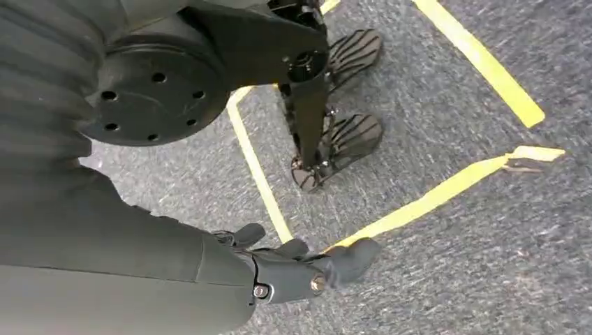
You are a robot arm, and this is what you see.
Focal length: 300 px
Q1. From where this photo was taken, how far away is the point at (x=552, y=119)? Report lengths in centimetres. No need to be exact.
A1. 37 cm

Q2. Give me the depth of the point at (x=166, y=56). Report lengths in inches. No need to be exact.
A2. 6 in

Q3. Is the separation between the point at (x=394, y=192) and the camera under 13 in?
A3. no

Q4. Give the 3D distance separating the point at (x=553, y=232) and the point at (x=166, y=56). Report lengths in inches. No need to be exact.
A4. 18 in

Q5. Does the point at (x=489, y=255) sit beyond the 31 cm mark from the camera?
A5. yes

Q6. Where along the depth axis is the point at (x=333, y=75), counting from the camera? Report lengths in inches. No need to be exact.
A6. 21 in

